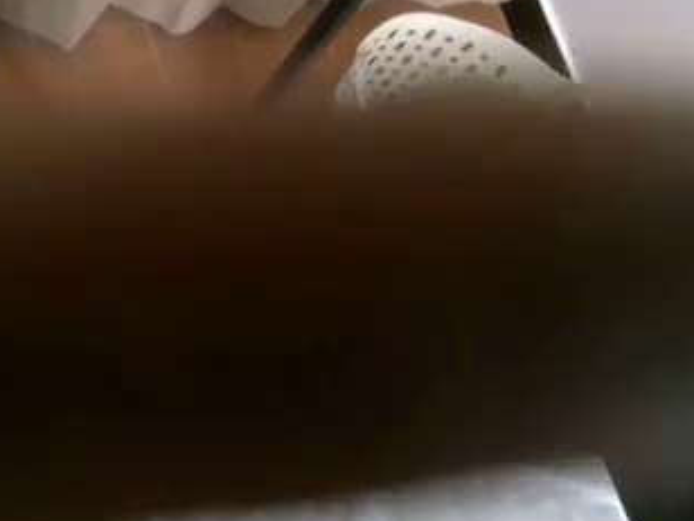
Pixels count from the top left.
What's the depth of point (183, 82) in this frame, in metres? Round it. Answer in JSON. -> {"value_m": 1.28}
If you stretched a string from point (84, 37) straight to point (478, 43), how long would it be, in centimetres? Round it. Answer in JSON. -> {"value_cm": 65}
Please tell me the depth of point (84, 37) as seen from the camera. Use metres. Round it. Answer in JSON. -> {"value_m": 1.22}
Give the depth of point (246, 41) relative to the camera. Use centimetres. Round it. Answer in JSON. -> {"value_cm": 137}
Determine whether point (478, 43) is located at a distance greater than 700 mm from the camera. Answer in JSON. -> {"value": true}
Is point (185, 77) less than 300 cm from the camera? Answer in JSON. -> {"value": true}
